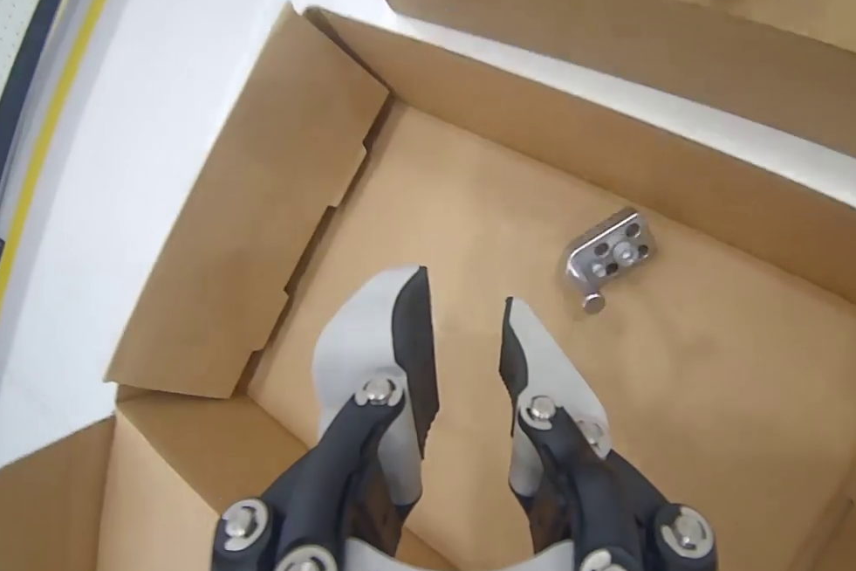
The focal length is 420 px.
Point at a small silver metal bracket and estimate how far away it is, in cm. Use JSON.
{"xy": [621, 241], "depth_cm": 19.0}
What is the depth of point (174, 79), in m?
0.33
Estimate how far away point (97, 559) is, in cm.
22.0
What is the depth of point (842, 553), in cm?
14.9
